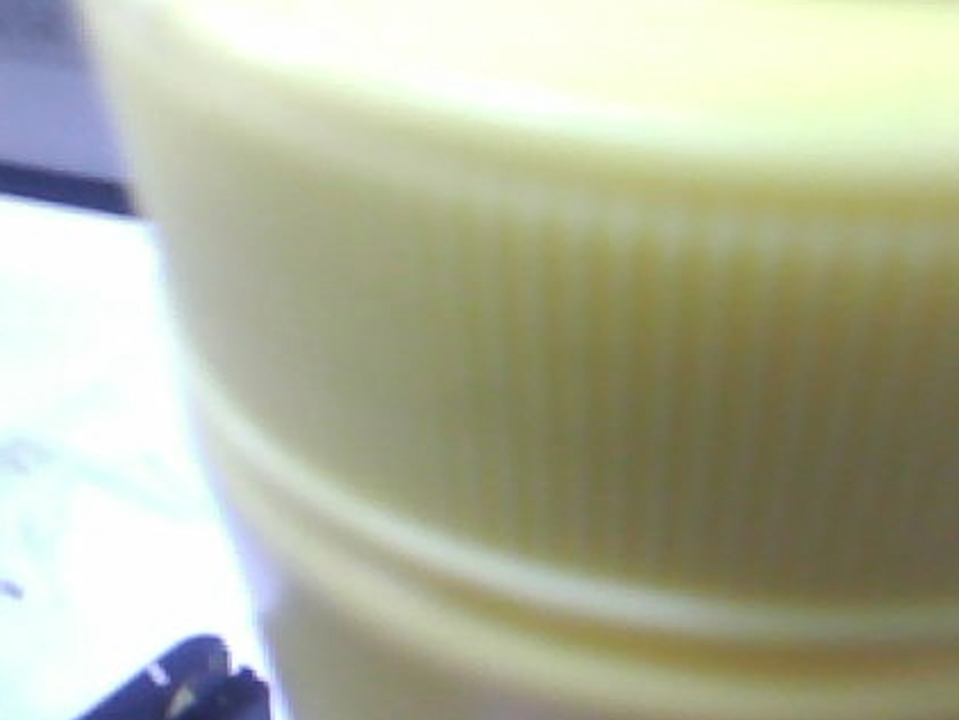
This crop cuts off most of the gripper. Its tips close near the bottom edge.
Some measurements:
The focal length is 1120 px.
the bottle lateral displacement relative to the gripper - right 1.6 centimeters
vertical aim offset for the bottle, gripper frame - up 3.2 centimeters
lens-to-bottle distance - 13.9 centimeters
